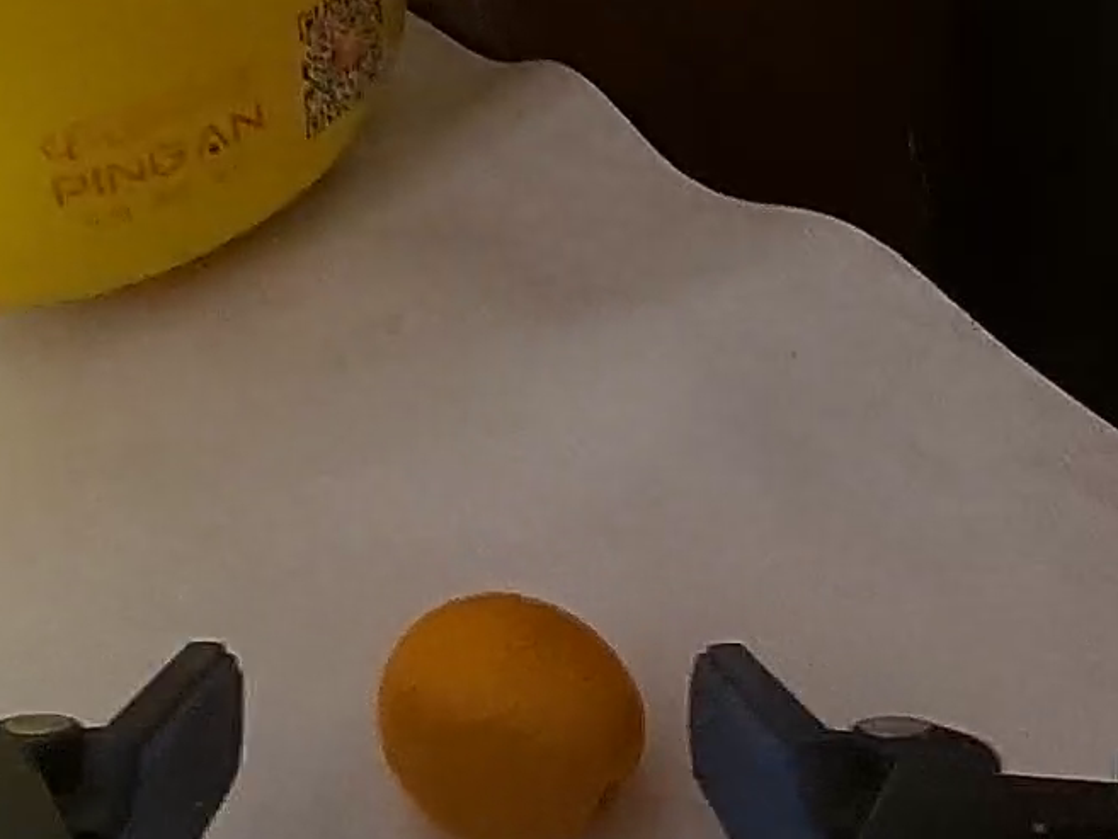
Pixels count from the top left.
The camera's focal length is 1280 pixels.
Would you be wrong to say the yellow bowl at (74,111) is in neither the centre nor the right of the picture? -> no
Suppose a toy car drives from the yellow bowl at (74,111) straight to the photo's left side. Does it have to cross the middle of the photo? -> no
